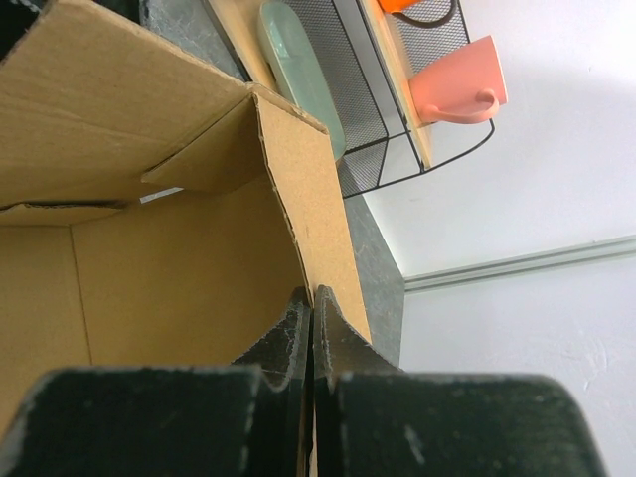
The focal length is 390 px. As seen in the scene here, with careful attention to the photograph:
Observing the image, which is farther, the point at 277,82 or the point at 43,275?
the point at 277,82

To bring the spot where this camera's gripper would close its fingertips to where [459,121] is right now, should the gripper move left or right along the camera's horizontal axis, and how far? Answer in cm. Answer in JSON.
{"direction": "right", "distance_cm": 17.2}

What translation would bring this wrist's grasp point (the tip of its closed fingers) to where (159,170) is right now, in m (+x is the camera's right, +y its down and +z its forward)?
(-0.060, -0.048, 0.004)

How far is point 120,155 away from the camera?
0.134 metres

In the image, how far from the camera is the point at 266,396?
41mm

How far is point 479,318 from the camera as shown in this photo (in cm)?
76.1

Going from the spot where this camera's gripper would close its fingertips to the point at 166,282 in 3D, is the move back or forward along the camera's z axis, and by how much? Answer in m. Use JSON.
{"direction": "forward", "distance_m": 0.071}

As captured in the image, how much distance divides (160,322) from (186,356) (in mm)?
25

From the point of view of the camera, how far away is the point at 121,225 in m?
0.228

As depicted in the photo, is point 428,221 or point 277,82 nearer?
point 277,82

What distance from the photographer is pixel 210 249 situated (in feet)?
0.685

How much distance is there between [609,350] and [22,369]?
74.9 centimetres

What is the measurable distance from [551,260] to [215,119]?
0.816 m

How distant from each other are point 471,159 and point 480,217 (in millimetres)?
130

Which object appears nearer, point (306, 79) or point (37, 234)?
point (37, 234)

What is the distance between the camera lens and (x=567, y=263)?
75.6 cm

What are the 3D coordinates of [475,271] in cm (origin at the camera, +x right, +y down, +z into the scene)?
(34.4, 7.0, 83.5)

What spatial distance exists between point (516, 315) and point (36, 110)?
0.795m

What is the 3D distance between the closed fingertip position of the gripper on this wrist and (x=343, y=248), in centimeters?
2.7

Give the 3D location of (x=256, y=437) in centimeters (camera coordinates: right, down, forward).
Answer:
(-0.6, 2.0, 3.8)

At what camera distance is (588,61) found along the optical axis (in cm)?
55.6

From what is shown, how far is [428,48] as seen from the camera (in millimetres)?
553

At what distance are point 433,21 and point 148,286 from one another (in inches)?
16.26

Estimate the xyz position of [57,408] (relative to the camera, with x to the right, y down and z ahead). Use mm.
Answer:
(-21, 14, 32)

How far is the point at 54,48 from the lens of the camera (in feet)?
0.267

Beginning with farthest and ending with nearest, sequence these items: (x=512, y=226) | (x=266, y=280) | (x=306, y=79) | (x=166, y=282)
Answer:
(x=512, y=226) → (x=306, y=79) → (x=166, y=282) → (x=266, y=280)

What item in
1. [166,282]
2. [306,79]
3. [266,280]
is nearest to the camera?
[266,280]
